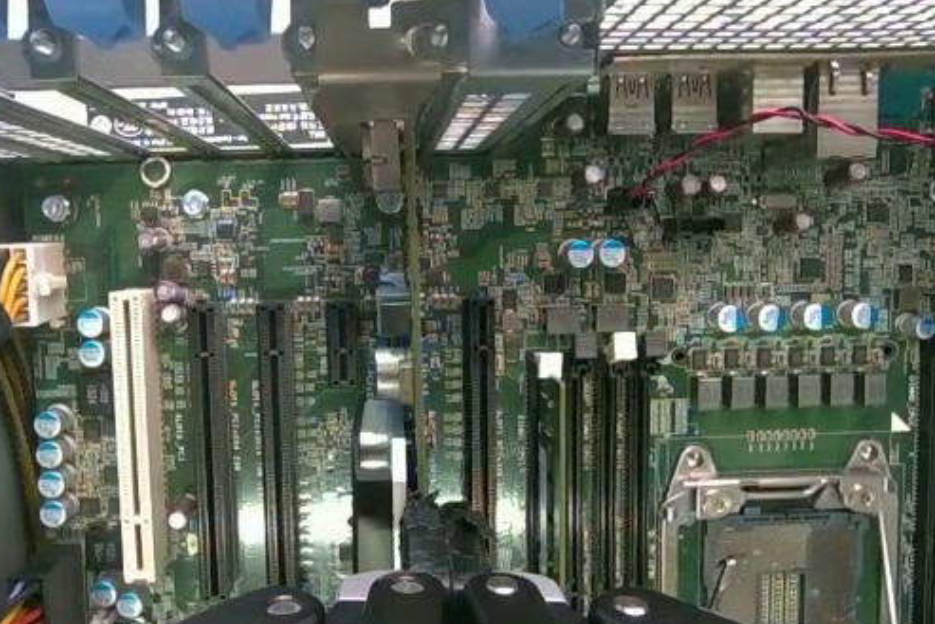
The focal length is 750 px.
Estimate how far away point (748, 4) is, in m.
0.150
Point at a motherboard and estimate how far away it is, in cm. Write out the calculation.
Location: (662, 380)
Edge pixels: (36, 357), (923, 390)
Span in the image = √((923 - 36)² + (390 - 357)²) = 888 px
True span ≈ 27.5 cm
Distance = focal length × true span / span in the image = 750 × 27.5 / 888 = 23.2 cm
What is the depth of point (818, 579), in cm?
23.4
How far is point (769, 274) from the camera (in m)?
0.229
